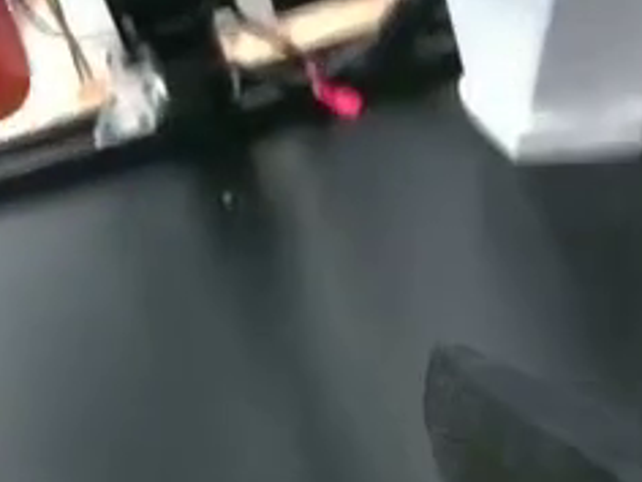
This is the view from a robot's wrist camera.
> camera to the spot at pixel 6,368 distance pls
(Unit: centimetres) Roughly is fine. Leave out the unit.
50
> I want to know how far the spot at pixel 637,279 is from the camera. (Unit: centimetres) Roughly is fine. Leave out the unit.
46
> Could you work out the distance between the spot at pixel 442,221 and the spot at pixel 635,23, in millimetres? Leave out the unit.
140
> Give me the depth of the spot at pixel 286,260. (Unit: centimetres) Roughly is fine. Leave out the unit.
52
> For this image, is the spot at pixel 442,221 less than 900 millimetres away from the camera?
yes
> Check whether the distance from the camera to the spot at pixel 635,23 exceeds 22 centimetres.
yes
